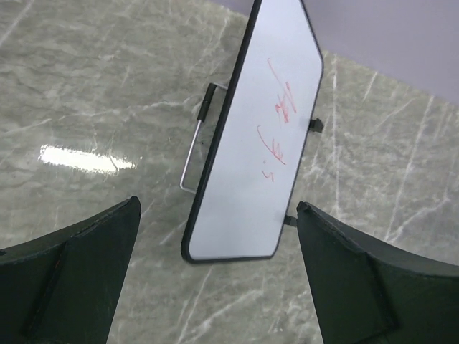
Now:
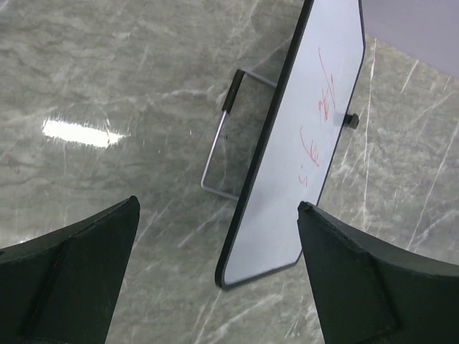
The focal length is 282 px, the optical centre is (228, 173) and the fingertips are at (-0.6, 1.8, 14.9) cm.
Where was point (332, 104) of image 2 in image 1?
[292, 109]
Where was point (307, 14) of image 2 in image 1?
[251, 28]
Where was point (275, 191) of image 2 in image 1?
[237, 181]
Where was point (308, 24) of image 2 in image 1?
[253, 36]
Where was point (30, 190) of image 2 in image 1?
[25, 193]
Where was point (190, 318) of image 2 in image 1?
[174, 313]
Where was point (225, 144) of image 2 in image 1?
[201, 149]
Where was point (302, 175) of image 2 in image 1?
[266, 171]
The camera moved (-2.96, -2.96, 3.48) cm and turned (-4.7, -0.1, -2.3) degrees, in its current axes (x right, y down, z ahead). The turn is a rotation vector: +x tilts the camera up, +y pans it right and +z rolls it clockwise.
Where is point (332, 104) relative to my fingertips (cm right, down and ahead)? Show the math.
Match in image 1: (292, 109)
Lens distortion: small
Corrected for the turn = (292, 109) rotated by (4.7, 0.1, 2.3) degrees = (297, 87)
Shift in x = 297 - 332 = -35 px
Pixels from centre = 297 - 228 = 69 px
Depth = (focal length · move right - pixels from centre · move ahead) / shift = (282 · (-2.96) - 69 · 3.48) / (-35) = (-834.72 - 240.12) / (-35) = -1074.84 / (-35) = 30.7 cm
Right of the camera = (x - centre x) · depth / focal length = (332 - 228) · 30.7 / 282 = 11.3 cm
Down from the camera = (y - centre y) · depth / focal length = (104 - 173) · 30.7 / 282 = -7.5 cm
Offset = (right, down, depth) - fingertips = (11.3, -7.5, 30.7) - (-0.6, 1.8, 14.9) = (11.9, -9.3, 15.8) cm
Between the fingers? no
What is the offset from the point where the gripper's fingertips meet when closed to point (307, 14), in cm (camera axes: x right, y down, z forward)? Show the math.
Match in image 1: (251, 28)
Lens distortion: small
Corrected for the turn = (251, 28) rotated by (4.7, 0.1, 2.3) degrees = (259, -2)
Shift in x = 259 - 307 = -48 px
Pixels from centre = 259 - 228 = 31 px
Depth = (focal length · move right - pixels from centre · move ahead) / shift = (282 · (-2.96) - 31 · 3.48) / (-48) = (-834.72 - 107.88) / (-48) = -942.6 / (-48) = 19.6 cm
Right of the camera ≈ 5.6 cm
Down from the camera ≈ -11.2 cm
Offset = (right, down, depth) - fingertips = (5.6, -11.2, 19.6) - (-0.6, 1.8, 14.9) = (6.2, -13.0, 4.7) cm
Between the fingers? no
